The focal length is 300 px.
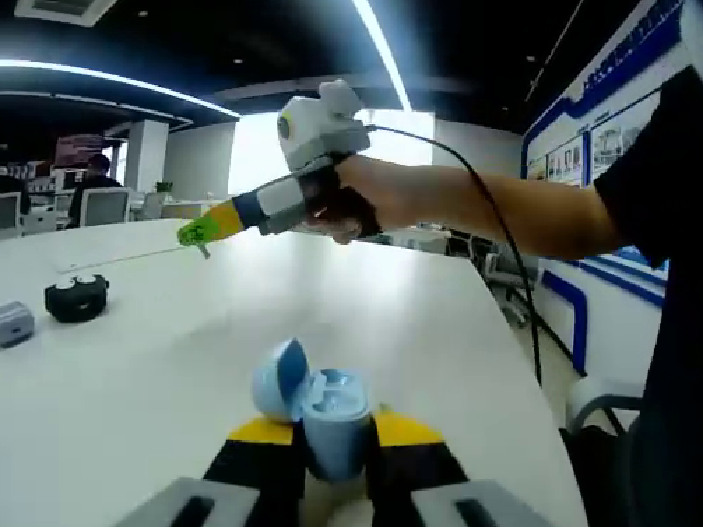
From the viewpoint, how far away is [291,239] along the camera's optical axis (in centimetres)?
76.7

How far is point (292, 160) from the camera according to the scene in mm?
262

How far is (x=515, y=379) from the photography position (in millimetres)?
194

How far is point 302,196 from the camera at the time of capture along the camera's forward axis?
0.213 m

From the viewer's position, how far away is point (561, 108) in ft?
7.466

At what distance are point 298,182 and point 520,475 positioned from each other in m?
0.234

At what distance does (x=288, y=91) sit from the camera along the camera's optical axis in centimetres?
420.8

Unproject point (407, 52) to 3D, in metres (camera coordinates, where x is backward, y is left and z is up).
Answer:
(-2.827, -0.706, 2.529)

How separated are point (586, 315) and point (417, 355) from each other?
2230 millimetres

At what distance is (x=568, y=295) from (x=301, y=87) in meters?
4.506

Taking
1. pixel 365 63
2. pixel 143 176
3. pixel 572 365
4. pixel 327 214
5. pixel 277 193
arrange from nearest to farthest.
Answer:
pixel 277 193
pixel 327 214
pixel 572 365
pixel 365 63
pixel 143 176

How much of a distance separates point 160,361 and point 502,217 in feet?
1.051

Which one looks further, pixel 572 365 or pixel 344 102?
pixel 572 365

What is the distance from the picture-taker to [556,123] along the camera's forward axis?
2454 millimetres

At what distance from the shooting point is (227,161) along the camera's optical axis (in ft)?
17.496

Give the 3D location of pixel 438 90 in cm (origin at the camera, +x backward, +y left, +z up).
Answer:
(-369.9, -131.5, 257.1)

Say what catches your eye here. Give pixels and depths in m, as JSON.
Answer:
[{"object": "light blue earbud case", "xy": [330, 413], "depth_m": 0.088}, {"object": "white table", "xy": [132, 396], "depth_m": 0.119}]

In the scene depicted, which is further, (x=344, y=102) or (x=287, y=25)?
(x=287, y=25)
